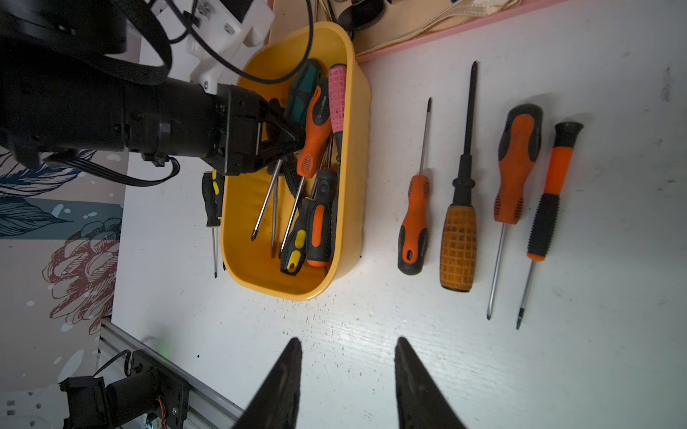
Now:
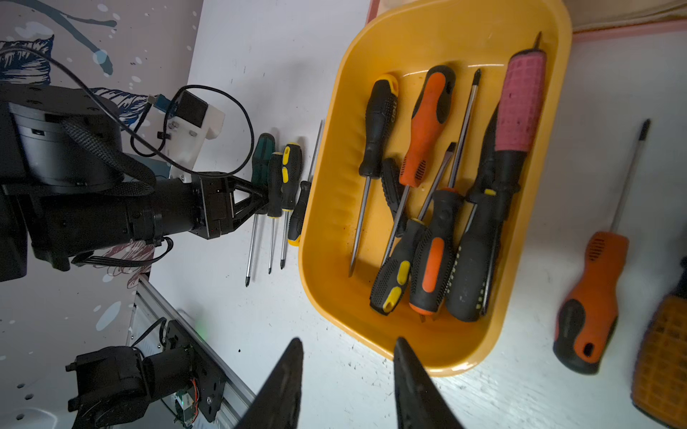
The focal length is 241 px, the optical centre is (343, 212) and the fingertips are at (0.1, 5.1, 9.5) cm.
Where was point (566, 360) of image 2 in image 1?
[402, 268]
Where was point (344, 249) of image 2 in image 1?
[268, 237]
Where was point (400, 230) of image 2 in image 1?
[297, 208]
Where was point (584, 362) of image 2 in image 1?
[409, 265]
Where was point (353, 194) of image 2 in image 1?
[265, 191]
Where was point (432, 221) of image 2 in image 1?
[316, 195]
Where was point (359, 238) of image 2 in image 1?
[277, 226]
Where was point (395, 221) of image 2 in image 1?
[295, 203]
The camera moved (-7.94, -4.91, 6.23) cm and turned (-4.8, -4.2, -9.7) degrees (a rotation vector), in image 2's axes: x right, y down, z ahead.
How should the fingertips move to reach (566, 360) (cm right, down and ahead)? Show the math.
In image 1: (402, 268)
Lens distortion: small
Corrected for the turn = (402, 268) rotated by (4.8, 4.2, 9.7) degrees = (411, 259)
Disparity in x = 411 − 566 = -155 px
Pixels from centre = 411 − 343 = 68 px
Depth = (focal length × move right − pixels from centre × move ahead) ÷ disparity = (241 × (-7.94) − 68 × 6.23) ÷ (-155) = (-1913.54 − 423.64) ÷ (-155) = -2337.18 ÷ (-155) = 15.1 cm
Right of the camera ≈ 14.0 cm
Down from the camera ≈ 8.7 cm
Offset = (right, down, depth) − fingertips = (14.0, 8.7, 15.1) − (0.1, 5.1, 9.5) = (13.9, 3.6, 5.6) cm
Would the fingertips close on that exact spot? no
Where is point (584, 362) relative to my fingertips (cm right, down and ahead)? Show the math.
In image 1: (409, 265)
Lens distortion: small
Corrected for the turn = (409, 265) rotated by (4.8, 4.2, 9.7) degrees = (419, 257)
Disparity in x = 419 − 584 = -165 px
Pixels from centre = 419 − 343 = 76 px
Depth = (focal length × move right − pixels from centre × move ahead) ÷ disparity = (241 × (-7.94) − 76 × 6.23) ÷ (-165) = (-1913.54 − 473.48) ÷ (-165) = -2387.02 ÷ (-165) = 14.5 cm
Right of the camera ≈ 14.5 cm
Down from the camera ≈ 8.5 cm
Offset = (right, down, depth) − fingertips = (14.5, 8.5, 14.5) − (0.1, 5.1, 9.5) = (14.4, 3.4, 5.0) cm
Would the fingertips close on that exact spot? no
